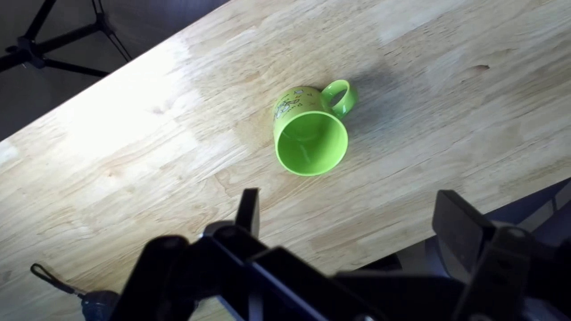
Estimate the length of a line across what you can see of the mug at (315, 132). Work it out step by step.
Actual span ≈ 11.6 cm
Edges: (315, 88), (315, 175)
Apparent span = 175 − 88 = 87 px
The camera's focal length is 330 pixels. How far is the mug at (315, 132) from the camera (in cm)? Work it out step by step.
Distance from the camera = focal length × actual span ÷ apparent span = 330 × 11.6 ÷ 87 = 44.0 cm
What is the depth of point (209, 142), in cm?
47.2
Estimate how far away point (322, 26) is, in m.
0.406
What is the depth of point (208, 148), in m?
0.476
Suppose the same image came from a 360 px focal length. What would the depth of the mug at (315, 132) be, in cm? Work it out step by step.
Distance from the camera = focal length × actual span ÷ apparent span = 360 × 11.6 ÷ 87 = 48.0 cm
